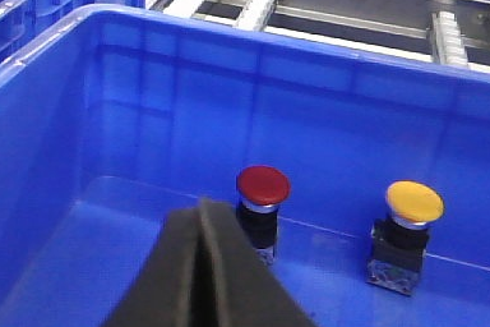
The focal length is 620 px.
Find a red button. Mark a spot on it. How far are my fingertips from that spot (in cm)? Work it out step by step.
Where the fingertips would meet: pixel (200, 252), depth ≈ 11.7 cm
Red button: pixel (263, 185), depth ≈ 43.0 cm
Ahead = object depth - fingertip depth = 43.0 - 11.7 = 31.3 cm
Right of the fingertips ≈ 4.5 cm
Down from the fingertips ≈ 3.9 cm
Distance = sqrt(ahead^2 + right^2 + down^2) = sqrt(31.3^2 + 4.5^2 + 3.9^2) = 31.9 cm
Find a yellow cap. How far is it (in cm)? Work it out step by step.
Pixel: (414, 201)
Edges: (387, 201), (442, 201)
Size in pixels = 442 - 387 = 55 px
True size ≈ 3.7 cm
Depth = focal length * true size / size in pixels = 620 * 3.7 / 55 = 41.7 cm
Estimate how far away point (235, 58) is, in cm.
45.6
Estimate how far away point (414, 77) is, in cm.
42.6
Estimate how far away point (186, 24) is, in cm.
45.8
